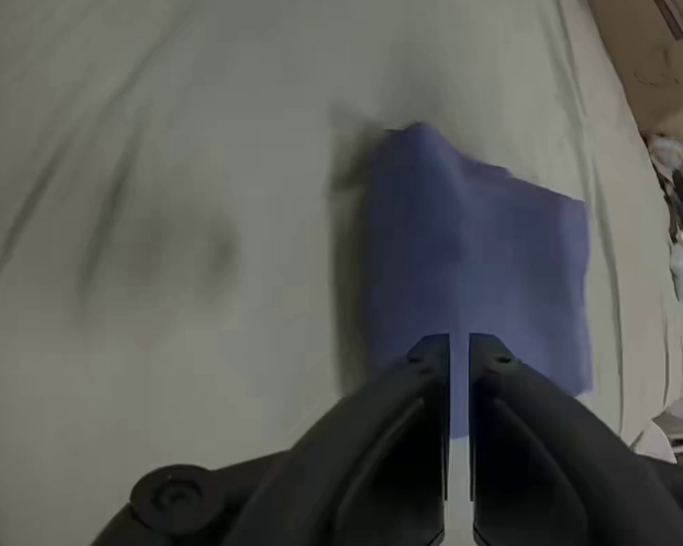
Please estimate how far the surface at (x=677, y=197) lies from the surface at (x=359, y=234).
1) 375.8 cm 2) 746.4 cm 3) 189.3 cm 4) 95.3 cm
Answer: 4
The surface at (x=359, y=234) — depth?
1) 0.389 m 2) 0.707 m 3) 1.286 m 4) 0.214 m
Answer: 4
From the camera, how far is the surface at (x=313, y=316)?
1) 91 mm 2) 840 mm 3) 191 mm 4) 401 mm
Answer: 3
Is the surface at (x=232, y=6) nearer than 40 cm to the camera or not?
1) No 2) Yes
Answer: 2
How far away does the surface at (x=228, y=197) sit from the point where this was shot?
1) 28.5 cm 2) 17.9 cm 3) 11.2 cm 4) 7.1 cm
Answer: 2
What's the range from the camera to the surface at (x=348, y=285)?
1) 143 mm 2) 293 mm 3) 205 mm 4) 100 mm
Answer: 3
